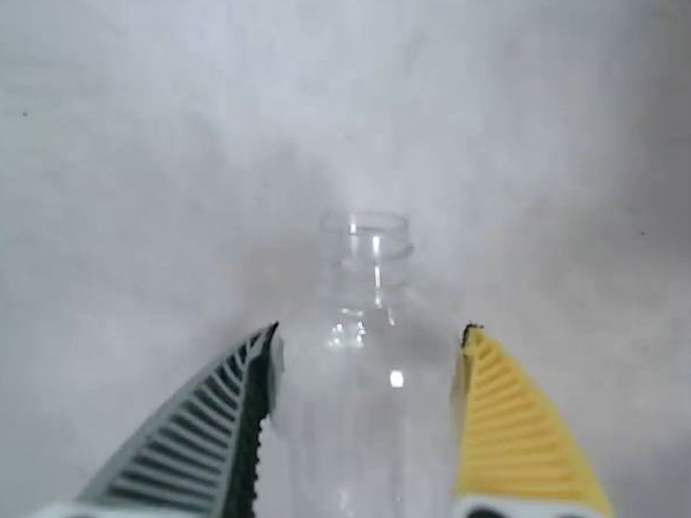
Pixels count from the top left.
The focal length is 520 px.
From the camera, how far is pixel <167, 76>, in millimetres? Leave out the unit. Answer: 129
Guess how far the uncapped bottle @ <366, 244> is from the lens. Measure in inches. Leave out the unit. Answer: 5.2
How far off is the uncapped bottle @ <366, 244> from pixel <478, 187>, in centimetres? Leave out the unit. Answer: 3.1
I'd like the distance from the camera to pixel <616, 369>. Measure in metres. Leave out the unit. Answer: 0.136
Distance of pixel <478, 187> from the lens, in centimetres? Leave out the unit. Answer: 12.9
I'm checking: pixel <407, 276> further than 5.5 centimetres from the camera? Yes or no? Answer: yes
